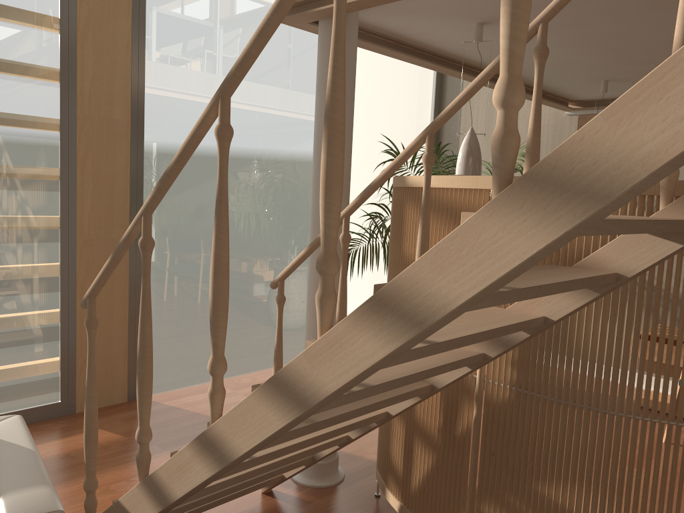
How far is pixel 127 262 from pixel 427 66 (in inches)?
95.5

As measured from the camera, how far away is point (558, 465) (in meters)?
2.10

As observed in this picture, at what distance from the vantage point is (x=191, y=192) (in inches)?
174

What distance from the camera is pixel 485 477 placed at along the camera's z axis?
7.54 ft

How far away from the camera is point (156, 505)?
1.88m

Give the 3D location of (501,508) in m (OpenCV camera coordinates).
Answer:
(0.61, 0.96, 2.25)

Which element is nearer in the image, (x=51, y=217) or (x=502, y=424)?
(x=502, y=424)

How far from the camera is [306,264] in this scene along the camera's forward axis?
210 inches

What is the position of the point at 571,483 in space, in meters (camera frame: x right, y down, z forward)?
(0.80, 0.80, 2.07)

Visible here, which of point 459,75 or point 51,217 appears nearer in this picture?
point 51,217

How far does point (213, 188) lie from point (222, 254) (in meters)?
3.06

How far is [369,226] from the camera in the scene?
441cm

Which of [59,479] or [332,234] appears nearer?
[332,234]

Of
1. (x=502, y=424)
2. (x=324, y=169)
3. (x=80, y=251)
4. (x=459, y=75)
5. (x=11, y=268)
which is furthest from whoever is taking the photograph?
(x=459, y=75)

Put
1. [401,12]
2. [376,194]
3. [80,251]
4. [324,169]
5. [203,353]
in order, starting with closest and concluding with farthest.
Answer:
1. [324,169]
2. [401,12]
3. [80,251]
4. [203,353]
5. [376,194]

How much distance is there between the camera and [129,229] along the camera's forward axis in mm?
1956

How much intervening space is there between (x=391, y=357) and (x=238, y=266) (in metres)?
3.71

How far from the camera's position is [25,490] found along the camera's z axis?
1.85 metres

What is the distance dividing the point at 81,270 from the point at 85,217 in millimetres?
351

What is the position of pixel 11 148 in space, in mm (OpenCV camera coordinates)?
(-1961, -639, 3509)

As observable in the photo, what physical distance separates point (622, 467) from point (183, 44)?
3.79 metres

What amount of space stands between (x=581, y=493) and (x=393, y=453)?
3.10 ft

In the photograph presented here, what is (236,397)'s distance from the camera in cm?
440
